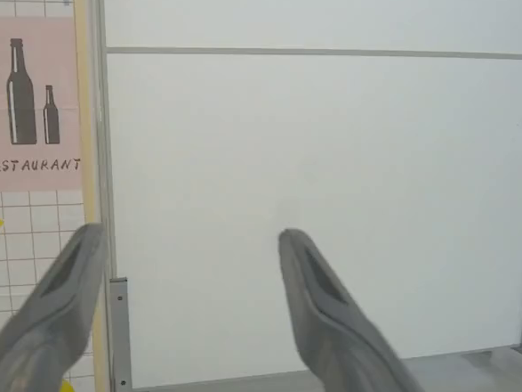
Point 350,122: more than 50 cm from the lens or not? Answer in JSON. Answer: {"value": true}
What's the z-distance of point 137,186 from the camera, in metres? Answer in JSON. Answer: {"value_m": 0.978}
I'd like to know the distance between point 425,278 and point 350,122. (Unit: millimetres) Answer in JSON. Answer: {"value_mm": 470}
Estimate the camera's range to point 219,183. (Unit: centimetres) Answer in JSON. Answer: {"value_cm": 103.8}
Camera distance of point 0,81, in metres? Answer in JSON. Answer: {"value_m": 0.713}
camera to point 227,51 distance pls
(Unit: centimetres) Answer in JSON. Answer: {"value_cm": 99.8}
